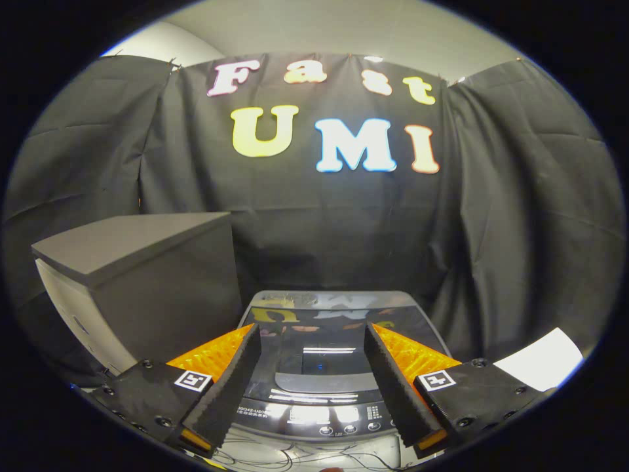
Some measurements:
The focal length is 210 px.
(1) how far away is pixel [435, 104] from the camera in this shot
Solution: I'd estimate 77.3 centimeters.
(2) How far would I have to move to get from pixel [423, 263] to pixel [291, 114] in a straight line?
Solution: They're about 108.0 centimeters apart.
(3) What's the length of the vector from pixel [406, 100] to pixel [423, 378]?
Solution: They're about 122.1 centimeters apart.
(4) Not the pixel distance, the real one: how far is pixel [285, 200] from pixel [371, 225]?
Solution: Roughly 39.4 centimeters in a straight line.
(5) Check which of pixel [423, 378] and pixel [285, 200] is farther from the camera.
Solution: Pixel [285, 200], by depth.
